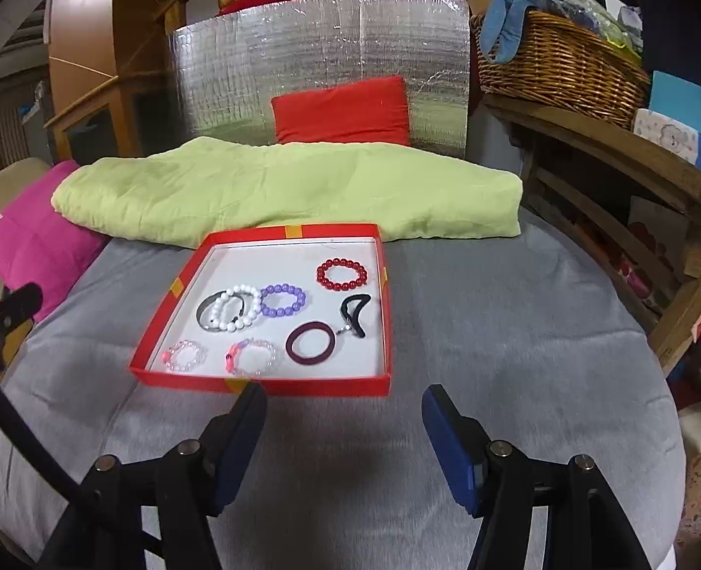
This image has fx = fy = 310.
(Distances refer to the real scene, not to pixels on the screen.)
[INFO] spatial distance the point at (170,116) to the point at (393,160): 0.90 metres
[INFO] spatial distance the point at (168,394) to the point at (127,281): 0.27 metres
[INFO] spatial distance the point at (418,175) to the point at (396,418): 0.37 metres
[INFO] lens-to-point at (170,116) distance: 0.84 metres
[INFO] the point at (393,160) vs the point at (396,418) nearer camera: The point at (396,418)
[INFO] the point at (168,394) depth (from camera): 0.25 metres
[INFO] lens-to-point at (127,281) distance: 0.41 metres
[INFO] camera range to the point at (418,175): 0.46 metres
